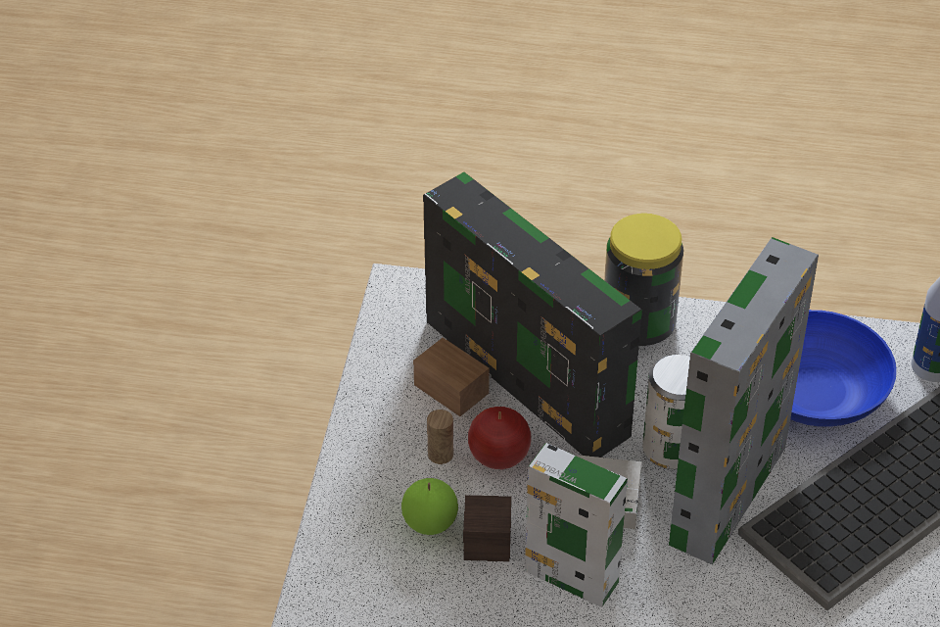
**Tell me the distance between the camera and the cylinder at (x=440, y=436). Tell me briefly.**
Looks like 2.12 meters.

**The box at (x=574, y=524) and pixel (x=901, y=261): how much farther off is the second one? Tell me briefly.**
1.46 meters behind.

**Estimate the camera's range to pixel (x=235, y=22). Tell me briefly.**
Somewhere near 3.89 meters.

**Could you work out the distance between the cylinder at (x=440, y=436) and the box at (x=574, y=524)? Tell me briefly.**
0.23 meters or so.

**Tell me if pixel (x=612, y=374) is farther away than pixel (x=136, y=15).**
nope

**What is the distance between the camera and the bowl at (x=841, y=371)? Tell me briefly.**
Approximately 2.24 meters.

